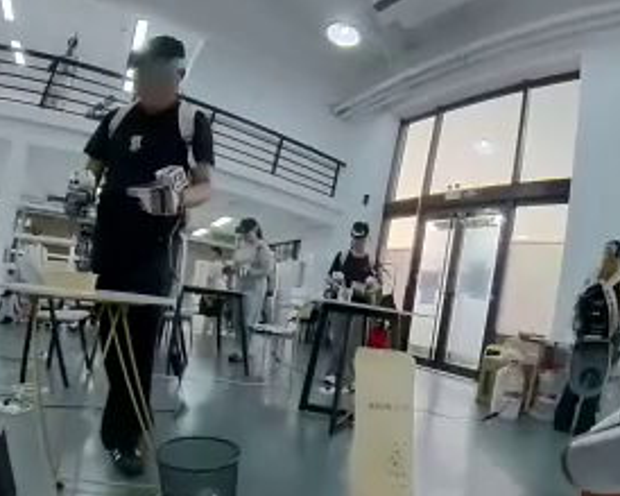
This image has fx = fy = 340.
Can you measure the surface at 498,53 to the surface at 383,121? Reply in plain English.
I get 2.58 meters.
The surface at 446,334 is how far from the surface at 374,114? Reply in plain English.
Just about 4.61 meters.
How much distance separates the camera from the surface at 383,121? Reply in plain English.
Depth: 6.62 meters.
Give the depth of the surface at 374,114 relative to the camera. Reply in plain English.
6.89 meters.
